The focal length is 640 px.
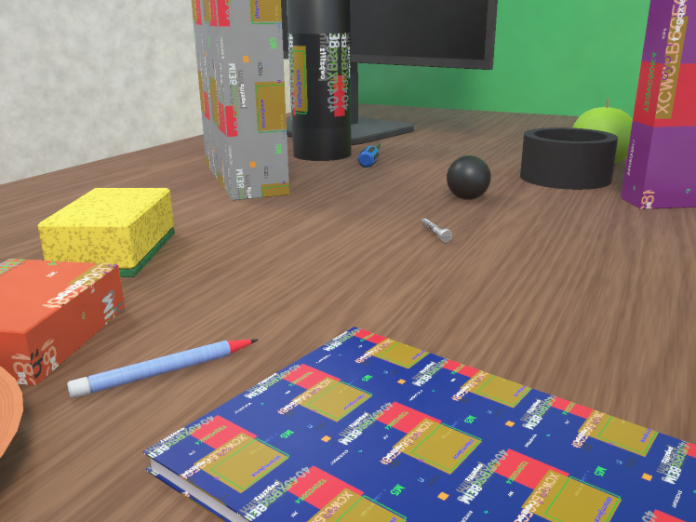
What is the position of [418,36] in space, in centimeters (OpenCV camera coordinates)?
(9.4, -30.1, 86.4)

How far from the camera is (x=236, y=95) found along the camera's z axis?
605mm

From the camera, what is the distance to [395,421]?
0.274m

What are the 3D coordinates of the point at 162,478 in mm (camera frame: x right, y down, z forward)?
(-73, 86, 255)

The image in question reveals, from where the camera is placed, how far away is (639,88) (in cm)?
59.0

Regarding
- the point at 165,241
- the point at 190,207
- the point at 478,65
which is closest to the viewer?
the point at 165,241

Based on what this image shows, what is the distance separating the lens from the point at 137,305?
0.409 metres

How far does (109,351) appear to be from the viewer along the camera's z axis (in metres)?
0.354

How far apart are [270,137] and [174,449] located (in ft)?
1.378

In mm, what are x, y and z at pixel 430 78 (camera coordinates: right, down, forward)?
(158, -350, 1234)

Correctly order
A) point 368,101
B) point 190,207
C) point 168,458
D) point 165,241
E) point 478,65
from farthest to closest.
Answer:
point 368,101, point 478,65, point 190,207, point 165,241, point 168,458

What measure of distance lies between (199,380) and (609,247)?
0.337 m

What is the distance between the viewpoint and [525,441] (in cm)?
26.0

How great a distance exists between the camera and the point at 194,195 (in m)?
0.656

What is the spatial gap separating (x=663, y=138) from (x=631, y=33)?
1.901 ft

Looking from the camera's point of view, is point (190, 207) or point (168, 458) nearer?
point (168, 458)

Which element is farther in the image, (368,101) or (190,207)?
(368,101)

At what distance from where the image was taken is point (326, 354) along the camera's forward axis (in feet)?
1.077

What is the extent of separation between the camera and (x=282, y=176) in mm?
647

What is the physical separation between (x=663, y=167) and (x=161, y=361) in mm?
480

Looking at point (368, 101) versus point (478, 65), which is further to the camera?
point (368, 101)

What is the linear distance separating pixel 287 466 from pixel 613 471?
12.4cm

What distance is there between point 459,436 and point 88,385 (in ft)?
0.581
